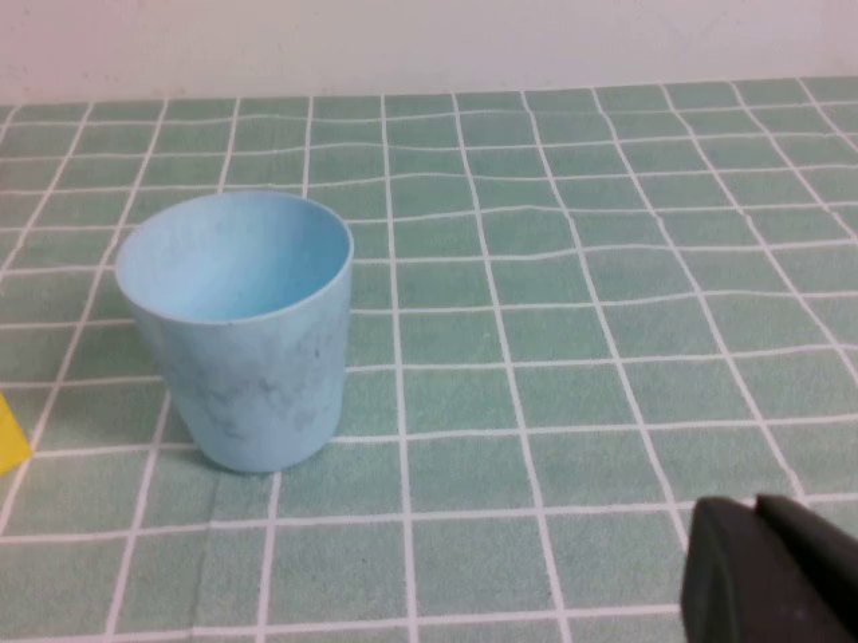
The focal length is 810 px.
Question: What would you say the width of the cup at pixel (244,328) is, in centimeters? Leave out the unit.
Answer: 7.2

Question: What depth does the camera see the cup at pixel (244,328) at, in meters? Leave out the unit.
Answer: 0.256

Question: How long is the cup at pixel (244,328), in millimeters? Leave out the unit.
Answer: 107

